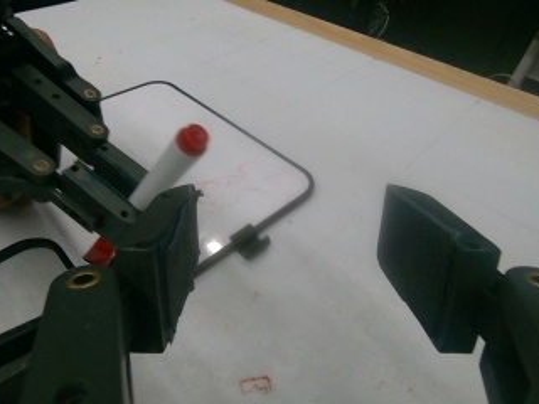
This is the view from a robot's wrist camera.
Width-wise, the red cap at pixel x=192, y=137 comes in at 1.0 centimeters.
